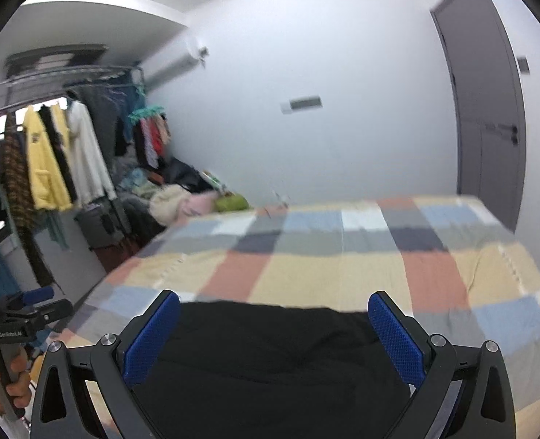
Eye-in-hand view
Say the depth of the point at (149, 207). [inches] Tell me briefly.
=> The distance from the camera to the point at (149, 207) is 75.2 inches.
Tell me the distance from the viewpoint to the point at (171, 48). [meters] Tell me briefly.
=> Seen from the camera, the point at (171, 48) lies at a depth of 1.532 meters.
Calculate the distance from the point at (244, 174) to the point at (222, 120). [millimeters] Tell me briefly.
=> The point at (244, 174) and the point at (222, 120) sit about 571 millimeters from each other.
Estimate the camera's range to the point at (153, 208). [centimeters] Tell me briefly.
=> The point at (153, 208) is at a depth of 189.6 centimeters.
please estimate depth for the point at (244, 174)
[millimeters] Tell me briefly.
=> From the lens, the point at (244, 174) is about 2131 millimeters away.
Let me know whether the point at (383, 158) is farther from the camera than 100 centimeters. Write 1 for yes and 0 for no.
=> 1
